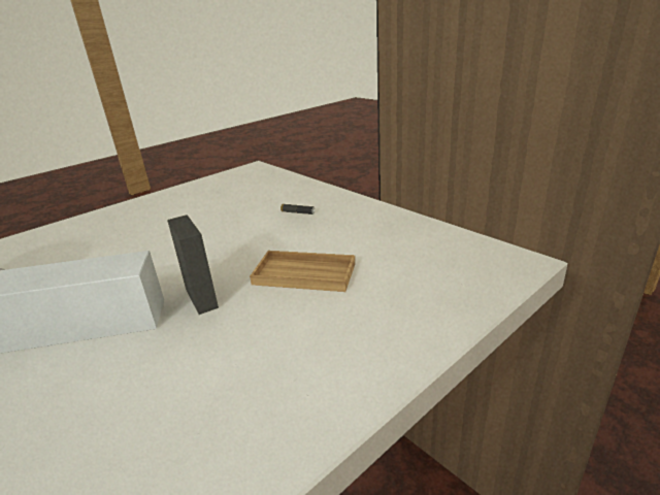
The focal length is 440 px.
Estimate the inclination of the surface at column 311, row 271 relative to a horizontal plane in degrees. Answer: 0°
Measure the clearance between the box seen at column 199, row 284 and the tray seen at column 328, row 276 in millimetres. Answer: 38 millimetres
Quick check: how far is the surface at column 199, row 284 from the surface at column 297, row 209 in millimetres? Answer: 212 millimetres
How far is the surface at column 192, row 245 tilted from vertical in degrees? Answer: 0°
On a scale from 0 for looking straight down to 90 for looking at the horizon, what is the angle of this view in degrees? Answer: 61°
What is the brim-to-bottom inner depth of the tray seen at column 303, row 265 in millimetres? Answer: 8 millimetres
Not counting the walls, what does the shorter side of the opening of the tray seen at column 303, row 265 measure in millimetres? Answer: 46 millimetres
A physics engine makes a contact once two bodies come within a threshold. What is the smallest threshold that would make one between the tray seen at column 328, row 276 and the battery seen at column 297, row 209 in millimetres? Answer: 109 millimetres
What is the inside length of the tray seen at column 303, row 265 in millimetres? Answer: 88 millimetres
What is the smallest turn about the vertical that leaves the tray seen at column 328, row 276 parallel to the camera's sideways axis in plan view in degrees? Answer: 13°
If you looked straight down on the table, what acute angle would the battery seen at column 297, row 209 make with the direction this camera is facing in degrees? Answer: 68°
